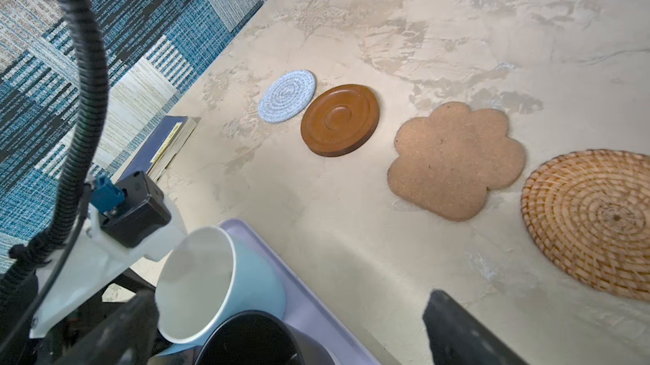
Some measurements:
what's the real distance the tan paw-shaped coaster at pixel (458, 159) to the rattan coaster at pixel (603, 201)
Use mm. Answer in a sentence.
I'd say 100 millimeters.
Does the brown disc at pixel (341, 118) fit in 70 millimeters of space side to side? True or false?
false
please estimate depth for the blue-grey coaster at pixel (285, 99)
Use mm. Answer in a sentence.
Its depth is about 460 millimeters.
